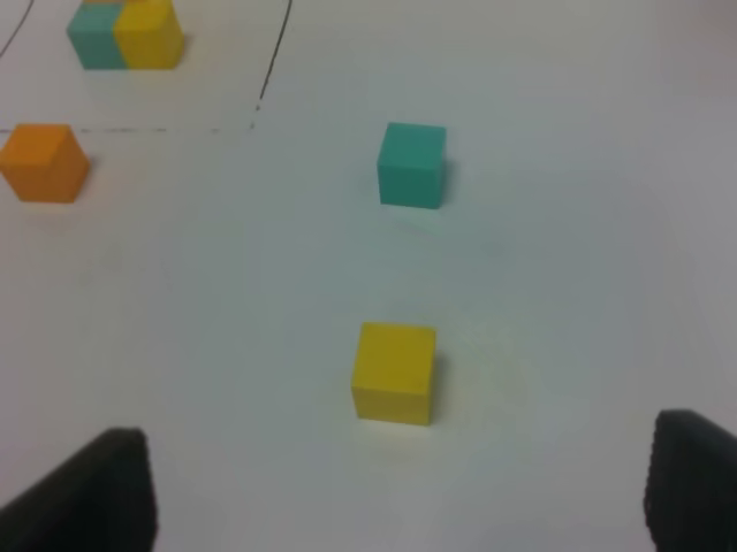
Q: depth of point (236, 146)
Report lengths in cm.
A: 48.1 centimeters.
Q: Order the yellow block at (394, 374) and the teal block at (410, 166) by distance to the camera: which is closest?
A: The yellow block.
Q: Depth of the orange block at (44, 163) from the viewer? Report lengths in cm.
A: 43.4 centimeters.
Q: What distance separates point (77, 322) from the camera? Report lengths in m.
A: 0.397 meters.
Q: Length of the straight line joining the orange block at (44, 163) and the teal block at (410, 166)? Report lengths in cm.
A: 22.7 centimeters.
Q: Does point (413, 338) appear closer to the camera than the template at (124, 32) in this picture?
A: Yep.
